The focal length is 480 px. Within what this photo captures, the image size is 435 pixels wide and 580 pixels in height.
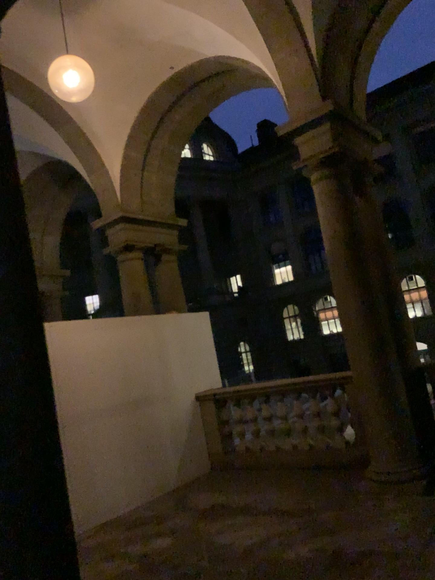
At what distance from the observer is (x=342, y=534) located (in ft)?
11.4

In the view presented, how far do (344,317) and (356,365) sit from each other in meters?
0.44

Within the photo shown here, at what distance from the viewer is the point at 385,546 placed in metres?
3.19

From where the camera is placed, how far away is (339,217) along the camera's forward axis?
15.1 feet

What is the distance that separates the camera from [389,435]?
168 inches

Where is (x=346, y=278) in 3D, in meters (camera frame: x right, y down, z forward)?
(1.21, -0.05, 4.49)

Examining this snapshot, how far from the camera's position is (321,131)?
4.62 m

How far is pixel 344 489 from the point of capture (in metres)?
4.33

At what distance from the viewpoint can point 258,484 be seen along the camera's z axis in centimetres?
499

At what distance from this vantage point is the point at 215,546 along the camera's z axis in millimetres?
3699

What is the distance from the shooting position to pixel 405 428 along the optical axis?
4234 mm

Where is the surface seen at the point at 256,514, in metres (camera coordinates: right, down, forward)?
(0.34, 1.99, 4.20)

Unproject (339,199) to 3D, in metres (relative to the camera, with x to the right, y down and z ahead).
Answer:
(1.17, -0.80, 4.61)

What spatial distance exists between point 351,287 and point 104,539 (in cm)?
315
